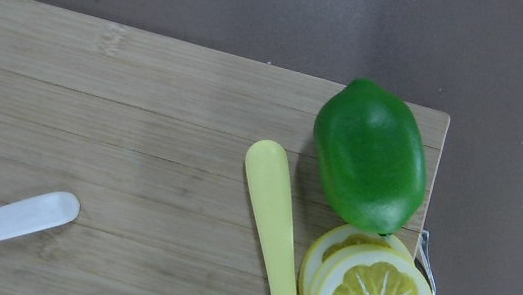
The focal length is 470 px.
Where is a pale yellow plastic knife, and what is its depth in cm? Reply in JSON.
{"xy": [267, 164], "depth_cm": 24.2}
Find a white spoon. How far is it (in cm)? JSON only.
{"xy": [45, 211], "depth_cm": 23.9}
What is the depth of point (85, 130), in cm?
25.3
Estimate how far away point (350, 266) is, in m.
0.229
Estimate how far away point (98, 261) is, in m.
0.248
